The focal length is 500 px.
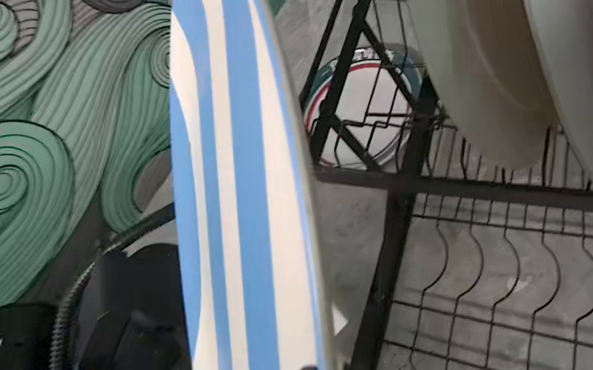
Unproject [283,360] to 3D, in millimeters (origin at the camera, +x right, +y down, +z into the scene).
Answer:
(-2, 34, 112)

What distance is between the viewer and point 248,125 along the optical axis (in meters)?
0.119

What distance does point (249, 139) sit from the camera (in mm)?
119

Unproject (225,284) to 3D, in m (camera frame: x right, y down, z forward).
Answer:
(-0.020, 0.026, 0.153)

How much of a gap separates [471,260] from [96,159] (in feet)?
1.896

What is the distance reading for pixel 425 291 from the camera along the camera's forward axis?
21.00 inches

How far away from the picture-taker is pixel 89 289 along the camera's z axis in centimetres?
32.7

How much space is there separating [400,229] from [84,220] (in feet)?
1.701

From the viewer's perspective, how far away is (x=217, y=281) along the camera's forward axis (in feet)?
0.523

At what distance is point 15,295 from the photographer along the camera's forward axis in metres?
0.792

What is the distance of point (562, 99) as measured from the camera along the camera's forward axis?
0.654 ft

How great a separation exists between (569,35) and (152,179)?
779 mm

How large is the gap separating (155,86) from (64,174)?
0.184 metres

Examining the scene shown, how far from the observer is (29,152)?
731 millimetres

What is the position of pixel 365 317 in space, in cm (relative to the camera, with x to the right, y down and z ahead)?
(7.6, 12.7, 55.0)

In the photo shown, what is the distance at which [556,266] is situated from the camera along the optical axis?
478 mm
